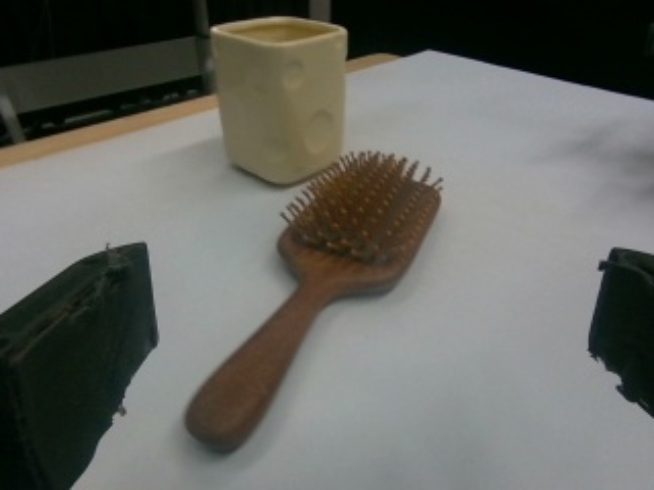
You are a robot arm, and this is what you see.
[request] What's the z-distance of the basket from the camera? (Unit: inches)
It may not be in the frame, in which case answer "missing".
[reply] missing
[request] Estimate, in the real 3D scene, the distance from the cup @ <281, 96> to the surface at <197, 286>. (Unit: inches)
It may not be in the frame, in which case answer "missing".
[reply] 5.7 in
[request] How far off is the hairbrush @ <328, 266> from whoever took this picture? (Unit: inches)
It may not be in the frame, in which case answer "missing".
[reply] 9.8 in
